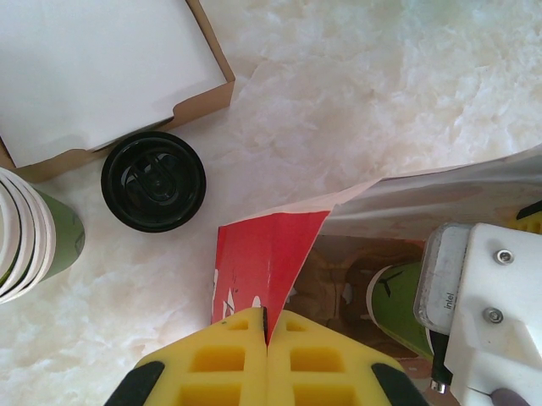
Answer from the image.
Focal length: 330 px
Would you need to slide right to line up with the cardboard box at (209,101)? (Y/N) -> N
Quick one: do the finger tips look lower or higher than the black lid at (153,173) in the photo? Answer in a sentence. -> The finger tips are lower in the photo.
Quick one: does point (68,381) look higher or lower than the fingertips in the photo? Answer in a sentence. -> In the photo, point (68,381) appears lower than the fingertips.
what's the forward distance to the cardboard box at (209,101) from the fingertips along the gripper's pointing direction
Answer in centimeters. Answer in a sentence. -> The approach depth from the fingertips to the cardboard box at (209,101) is about 26 centimeters.
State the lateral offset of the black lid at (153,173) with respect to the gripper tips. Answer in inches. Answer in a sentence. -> For the fingers to line up with the black lid at (153,173), the hand should shift 4 inches to the left.
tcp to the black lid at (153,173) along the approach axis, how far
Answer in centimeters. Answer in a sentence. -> The gripper's remaining advance to be level with the black lid at (153,173) is 22 centimeters.
